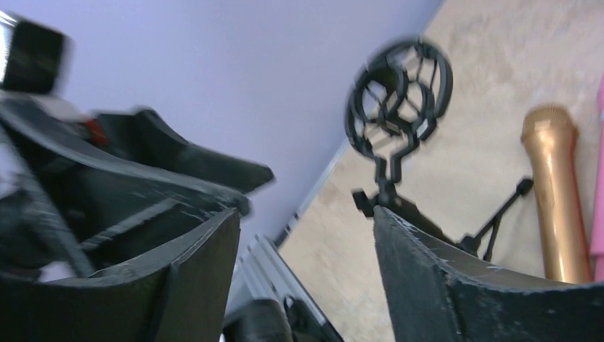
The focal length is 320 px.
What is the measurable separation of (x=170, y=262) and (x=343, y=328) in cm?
40.6

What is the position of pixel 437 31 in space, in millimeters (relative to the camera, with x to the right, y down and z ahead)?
(252, -260, 584)

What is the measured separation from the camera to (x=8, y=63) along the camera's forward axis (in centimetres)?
17.2

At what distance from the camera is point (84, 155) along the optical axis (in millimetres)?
144

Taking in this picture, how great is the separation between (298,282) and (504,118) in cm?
39.3

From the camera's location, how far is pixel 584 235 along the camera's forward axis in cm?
27.2

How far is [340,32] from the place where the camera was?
1.998 feet

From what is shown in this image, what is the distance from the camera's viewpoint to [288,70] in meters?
0.589

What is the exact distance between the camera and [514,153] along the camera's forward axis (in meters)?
0.371

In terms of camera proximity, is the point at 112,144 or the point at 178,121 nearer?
the point at 112,144

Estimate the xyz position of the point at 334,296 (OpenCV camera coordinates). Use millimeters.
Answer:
(48, 187, 464)

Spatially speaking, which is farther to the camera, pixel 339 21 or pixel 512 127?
pixel 339 21

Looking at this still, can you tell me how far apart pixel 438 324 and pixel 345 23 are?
625mm

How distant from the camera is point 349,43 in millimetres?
624

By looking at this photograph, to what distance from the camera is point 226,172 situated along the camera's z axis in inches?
9.56

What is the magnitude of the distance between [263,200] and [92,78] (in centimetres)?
35.6

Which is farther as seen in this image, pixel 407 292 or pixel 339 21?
pixel 339 21
